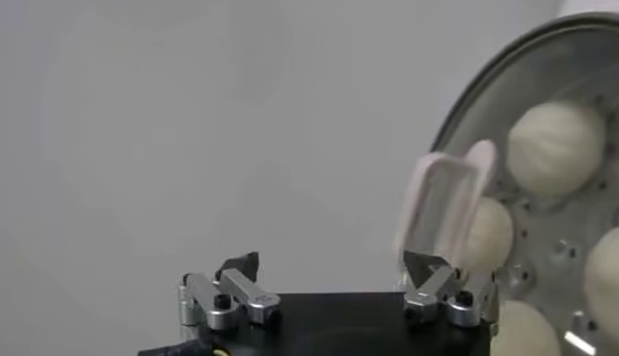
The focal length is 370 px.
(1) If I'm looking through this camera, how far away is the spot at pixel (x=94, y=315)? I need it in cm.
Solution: About 61.7 centimeters.
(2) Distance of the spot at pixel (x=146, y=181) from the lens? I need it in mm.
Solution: About 582 millimeters.
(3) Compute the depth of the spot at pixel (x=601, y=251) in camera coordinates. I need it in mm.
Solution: About 202 millimeters.
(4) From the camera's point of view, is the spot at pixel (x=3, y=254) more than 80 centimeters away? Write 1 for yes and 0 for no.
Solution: 0
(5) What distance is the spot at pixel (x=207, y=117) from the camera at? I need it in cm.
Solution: About 56.8 centimeters.
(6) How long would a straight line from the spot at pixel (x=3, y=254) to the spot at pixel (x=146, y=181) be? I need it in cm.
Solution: About 26.8 centimeters.
